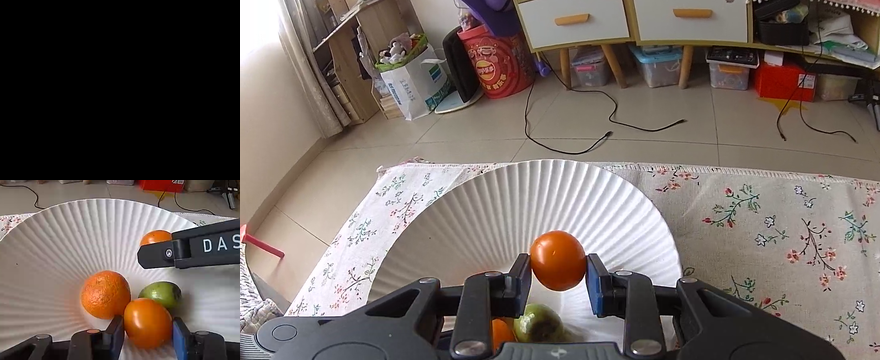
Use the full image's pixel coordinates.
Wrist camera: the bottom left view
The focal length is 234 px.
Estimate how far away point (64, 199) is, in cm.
90.0
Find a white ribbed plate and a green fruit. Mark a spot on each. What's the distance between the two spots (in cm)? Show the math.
White ribbed plate: pixel (45, 273), depth ~ 17.3 cm
Green fruit: pixel (161, 294), depth ~ 16.9 cm
Offset in the image plane ~ 9.2 cm
Depth offset = 17.3 - 16.9 = 0.4 cm
Total distance = sqrt(offset in the image plane**2 + depth offset**2) = sqrt(9.2**2 + 0.4**2) = 9.2 cm
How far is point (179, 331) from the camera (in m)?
0.12
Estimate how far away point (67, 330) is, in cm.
14.9
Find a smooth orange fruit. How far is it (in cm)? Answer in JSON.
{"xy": [148, 323], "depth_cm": 14.1}
